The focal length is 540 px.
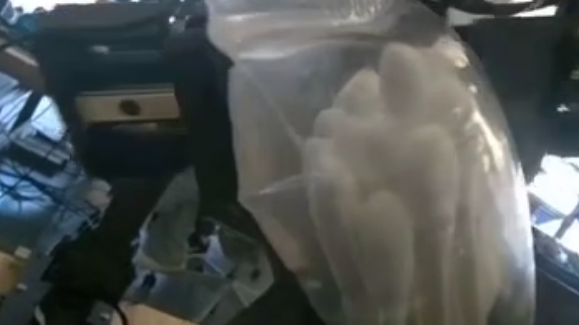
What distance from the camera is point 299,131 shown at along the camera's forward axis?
78mm

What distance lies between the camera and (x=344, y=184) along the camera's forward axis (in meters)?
0.07

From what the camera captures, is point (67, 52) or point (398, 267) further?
point (67, 52)

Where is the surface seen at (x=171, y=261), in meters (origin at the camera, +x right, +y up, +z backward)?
(-0.521, -0.442, -2.531)

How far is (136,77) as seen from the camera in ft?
0.51

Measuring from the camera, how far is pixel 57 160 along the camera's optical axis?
2632 mm

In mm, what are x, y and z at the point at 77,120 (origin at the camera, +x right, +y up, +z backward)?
(-60, 12, -161)

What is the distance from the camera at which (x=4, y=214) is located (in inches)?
86.32

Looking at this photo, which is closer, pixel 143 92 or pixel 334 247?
pixel 334 247

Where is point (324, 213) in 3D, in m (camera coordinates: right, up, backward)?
(0.005, -0.007, -0.071)

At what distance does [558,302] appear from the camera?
0.06 meters

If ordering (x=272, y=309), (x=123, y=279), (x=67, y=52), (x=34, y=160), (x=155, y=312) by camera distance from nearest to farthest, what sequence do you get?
(x=272, y=309) → (x=67, y=52) → (x=123, y=279) → (x=155, y=312) → (x=34, y=160)

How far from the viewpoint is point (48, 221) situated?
232.2 cm

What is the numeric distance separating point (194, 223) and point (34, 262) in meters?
1.76

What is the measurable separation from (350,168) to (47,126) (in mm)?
2998

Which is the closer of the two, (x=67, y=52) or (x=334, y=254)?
(x=334, y=254)

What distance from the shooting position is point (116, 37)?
146 mm

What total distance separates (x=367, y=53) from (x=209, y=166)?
3.55 inches

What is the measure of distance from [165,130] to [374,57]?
3.81 inches

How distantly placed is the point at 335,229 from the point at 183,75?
91 mm

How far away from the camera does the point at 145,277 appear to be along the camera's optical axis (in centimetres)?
264.6

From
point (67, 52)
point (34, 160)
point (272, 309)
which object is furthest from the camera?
point (34, 160)

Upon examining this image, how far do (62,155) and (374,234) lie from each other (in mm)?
2843
